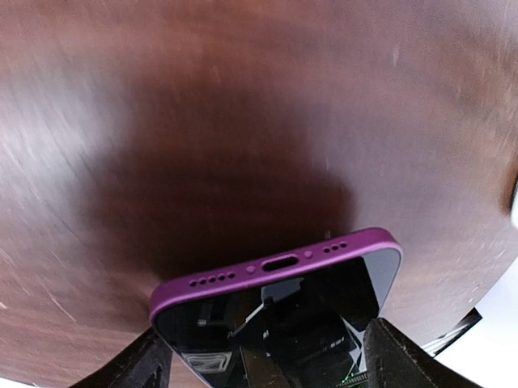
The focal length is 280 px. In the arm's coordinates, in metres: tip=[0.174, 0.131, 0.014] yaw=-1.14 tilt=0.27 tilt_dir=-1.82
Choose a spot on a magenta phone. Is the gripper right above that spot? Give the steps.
Magenta phone: pixel (279, 319)
Going straight down, the gripper lands at: (267, 339)
Error right in the image ≈ 0.002 m
Error up in the image ≈ 0.026 m
Image right, in the arm's axes = (cos(yaw), sin(yaw)) = (cos(-1.14), sin(-1.14)) = (0.418, -0.909)
Image up, in the arm's axes = (-sin(yaw), cos(yaw)) = (0.909, 0.418)
Move = error right × image right + error up × image up = 0.002 × (0.418, -0.909) + 0.026 × (0.909, 0.418) = (0.024, 0.009) m
New position = tip + move = (0.174, 0.131) + (0.024, 0.009) = (0.198, 0.140) m
Length of the move = √(0.024² + 0.009²) = 0.026 m
Lined up (within 0.02 m)? 0.026 ≥ 0.02, so no
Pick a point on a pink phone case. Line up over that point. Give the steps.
Pink phone case: pixel (239, 276)
Going straight down, the gripper lands at: (267, 339)
Error right in the image ≈ -0.007 m
Error up in the image ≈ 0.043 m
Image right, in the arm's axes = (cos(yaw), sin(yaw)) = (cos(-1.14), sin(-1.14)) = (0.418, -0.909)
Image up, in the arm's axes = (-sin(yaw), cos(yaw)) = (0.909, 0.418)
Move = error right × image right + error up × image up = -0.007 × (0.418, -0.909) + 0.043 × (0.909, 0.418) = (0.036, 0.024) m
New position = tip + move = (0.174, 0.131) + (0.036, 0.024) = (0.210, 0.155) m
Length of the move = √(0.036² + 0.024²) = 0.043 m
Lined up before moving (within 0.02 m)? 0.043 ≥ 0.02, so no
